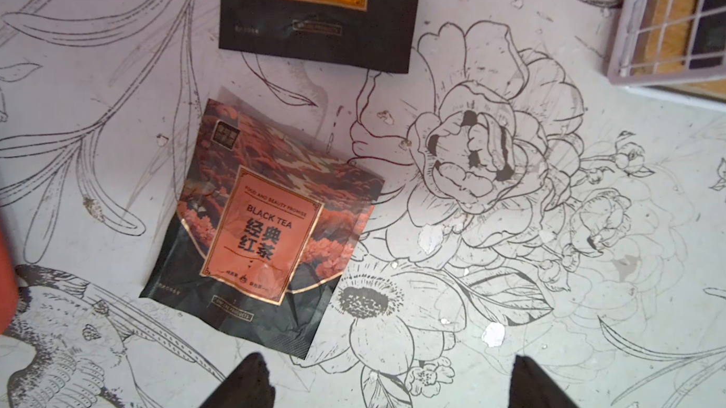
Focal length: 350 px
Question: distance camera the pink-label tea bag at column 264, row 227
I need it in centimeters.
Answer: 15.0 cm

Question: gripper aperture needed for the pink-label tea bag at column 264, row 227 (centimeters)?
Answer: 7.5 cm

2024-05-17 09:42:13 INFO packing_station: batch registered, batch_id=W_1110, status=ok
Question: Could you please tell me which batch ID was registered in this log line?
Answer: The registered batch ID is W_1110.

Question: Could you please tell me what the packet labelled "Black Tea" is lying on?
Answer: It is lying on a pale surface printed with line drawings of flowers and leaves.

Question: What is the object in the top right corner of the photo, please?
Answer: A pale basket with a grid-like side

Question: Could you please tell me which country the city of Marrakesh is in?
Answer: Morocco

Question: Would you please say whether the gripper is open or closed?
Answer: The gripper is open.

